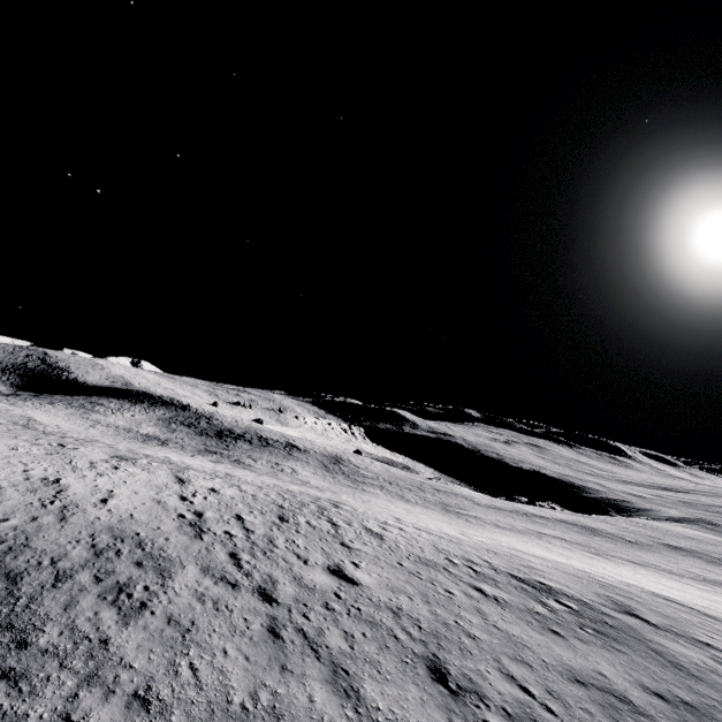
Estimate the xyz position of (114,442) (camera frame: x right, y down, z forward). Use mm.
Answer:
(-28006, 9486, 41581)

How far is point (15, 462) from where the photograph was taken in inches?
653

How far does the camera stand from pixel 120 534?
1195 centimetres

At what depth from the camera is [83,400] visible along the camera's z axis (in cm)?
7106

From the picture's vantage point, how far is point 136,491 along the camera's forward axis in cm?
1631

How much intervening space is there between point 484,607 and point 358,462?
56.5m

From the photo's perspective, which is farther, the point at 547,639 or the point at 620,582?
the point at 620,582

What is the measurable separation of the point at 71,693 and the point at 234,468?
35177 mm

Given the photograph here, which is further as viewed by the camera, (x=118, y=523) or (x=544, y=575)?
(x=544, y=575)

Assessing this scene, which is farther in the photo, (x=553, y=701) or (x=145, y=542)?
(x=145, y=542)

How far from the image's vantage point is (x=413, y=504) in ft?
137

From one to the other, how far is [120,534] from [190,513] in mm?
3403

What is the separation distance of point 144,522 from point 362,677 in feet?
31.2

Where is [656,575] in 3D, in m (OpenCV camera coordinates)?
(23.68, 17.29, 29.41)

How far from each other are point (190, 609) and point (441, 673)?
6342mm

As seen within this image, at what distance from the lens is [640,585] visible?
861 inches

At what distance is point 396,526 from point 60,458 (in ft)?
60.1

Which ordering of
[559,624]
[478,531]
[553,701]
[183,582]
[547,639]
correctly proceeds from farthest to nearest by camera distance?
[478,531]
[559,624]
[547,639]
[183,582]
[553,701]

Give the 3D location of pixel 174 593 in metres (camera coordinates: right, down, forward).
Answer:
(-4.92, 6.17, 9.60)

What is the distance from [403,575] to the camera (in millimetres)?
13828

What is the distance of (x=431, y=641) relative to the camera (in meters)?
9.91

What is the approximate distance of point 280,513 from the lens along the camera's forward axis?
18041 mm

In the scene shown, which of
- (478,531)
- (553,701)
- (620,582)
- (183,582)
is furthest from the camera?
(478,531)
